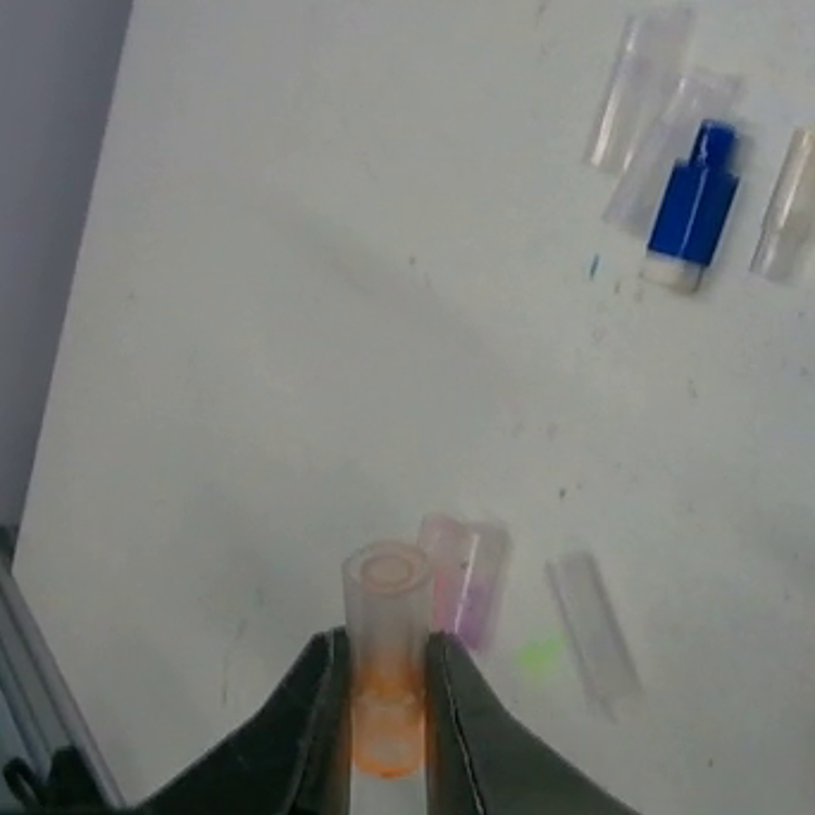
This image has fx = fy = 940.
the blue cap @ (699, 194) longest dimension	3 cm
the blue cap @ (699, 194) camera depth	22 cm
